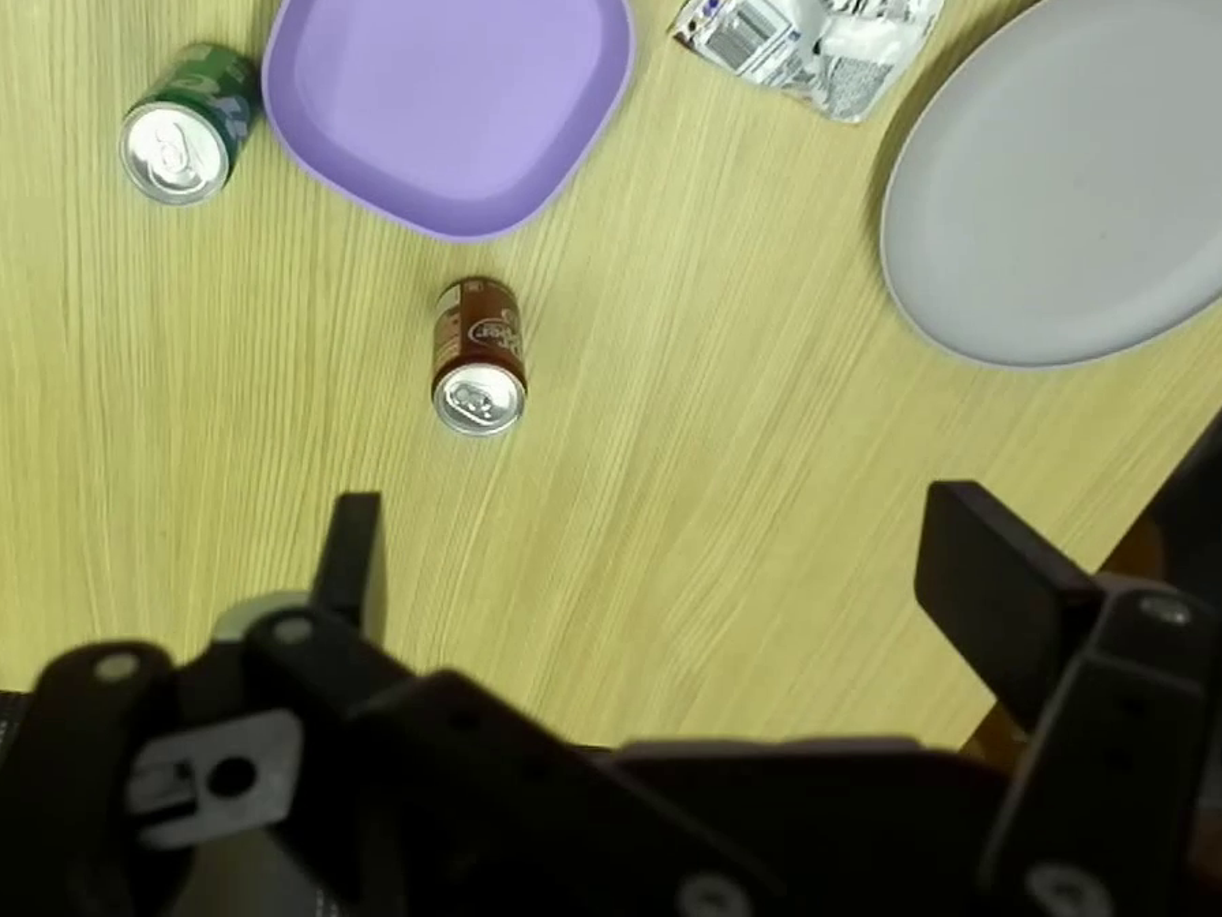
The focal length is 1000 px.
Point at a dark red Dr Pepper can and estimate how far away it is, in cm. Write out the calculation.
Pixel: (476, 345)
Endpoints: (433, 356), (523, 356)
Apparent span = 523 - 433 = 90 px
Physical span ≈ 5.3 cm
Distance from the camera = focal length · physical span / apparent span = 1000 · 5.3 / 90 = 58.9 cm
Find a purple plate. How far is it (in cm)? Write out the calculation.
Pixel: (450, 71)
Endpoints: (262, 88), (626, 88)
Apparent span = 626 - 262 = 364 px
Physical span ≈ 20.1 cm
Distance from the camera = focal length · physical span / apparent span = 1000 · 20.1 / 364 = 55.2 cm
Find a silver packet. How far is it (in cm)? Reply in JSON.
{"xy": [817, 18], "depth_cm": 52.3}
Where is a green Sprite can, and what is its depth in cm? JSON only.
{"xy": [186, 124], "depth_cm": 48.9}
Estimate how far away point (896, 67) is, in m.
0.53
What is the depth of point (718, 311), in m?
0.66
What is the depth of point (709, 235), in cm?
62.7
